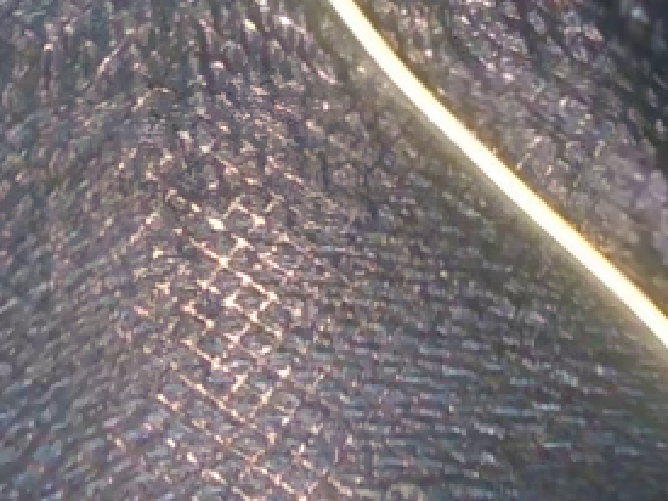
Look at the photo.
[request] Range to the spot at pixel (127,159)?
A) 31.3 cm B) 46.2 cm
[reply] B) 46.2 cm
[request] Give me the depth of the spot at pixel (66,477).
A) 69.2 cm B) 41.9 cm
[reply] B) 41.9 cm
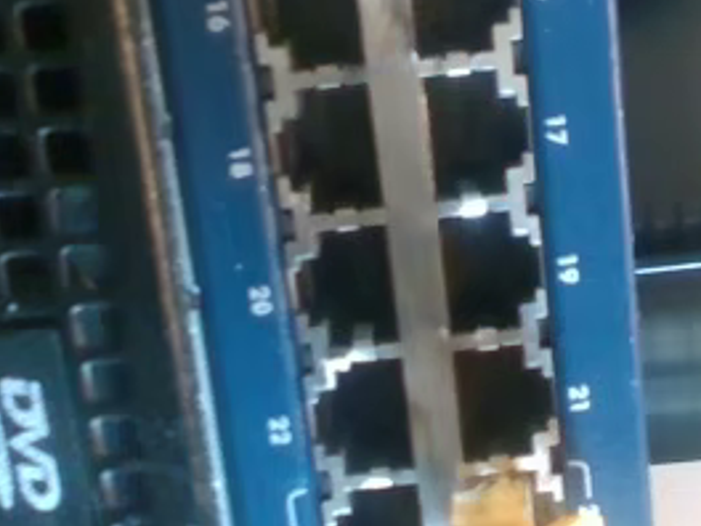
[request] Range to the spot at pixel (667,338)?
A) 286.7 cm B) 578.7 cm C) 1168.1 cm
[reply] A) 286.7 cm
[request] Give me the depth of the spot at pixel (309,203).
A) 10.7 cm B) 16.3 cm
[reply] B) 16.3 cm
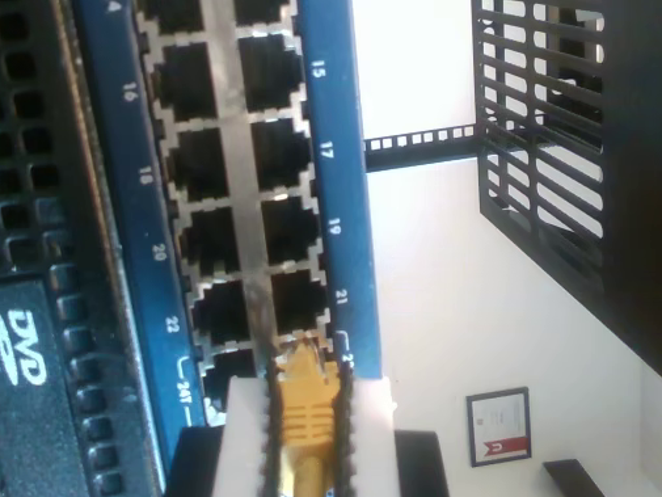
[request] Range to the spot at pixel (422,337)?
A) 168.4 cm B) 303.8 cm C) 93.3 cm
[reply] B) 303.8 cm
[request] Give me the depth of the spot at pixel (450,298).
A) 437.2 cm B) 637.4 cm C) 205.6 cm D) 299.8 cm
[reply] D) 299.8 cm
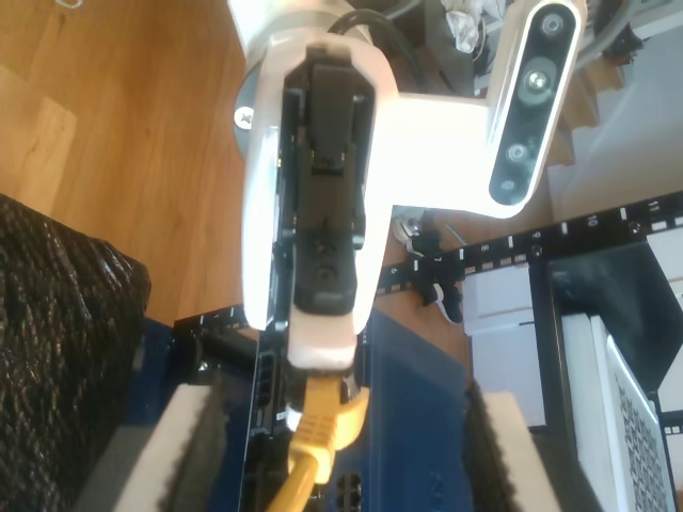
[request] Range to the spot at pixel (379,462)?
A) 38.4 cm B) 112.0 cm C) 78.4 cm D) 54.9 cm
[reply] D) 54.9 cm
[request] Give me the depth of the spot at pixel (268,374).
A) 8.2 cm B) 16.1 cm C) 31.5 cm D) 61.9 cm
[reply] D) 61.9 cm
